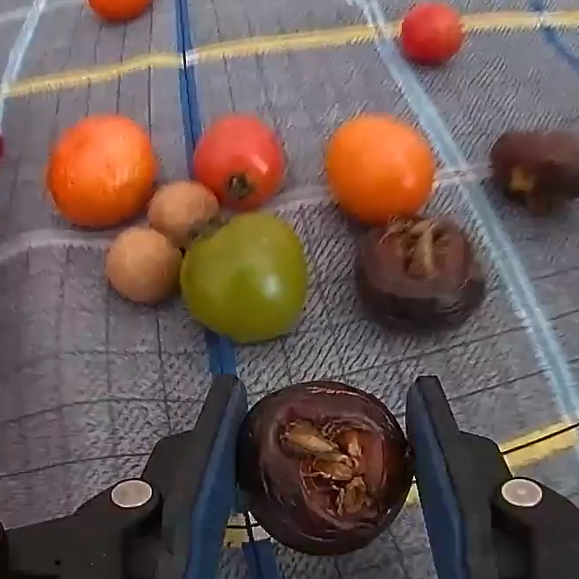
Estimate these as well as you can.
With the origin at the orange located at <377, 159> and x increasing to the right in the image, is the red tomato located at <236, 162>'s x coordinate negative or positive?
Negative.
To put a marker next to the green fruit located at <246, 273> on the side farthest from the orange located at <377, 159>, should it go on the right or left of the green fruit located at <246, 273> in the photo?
Left.
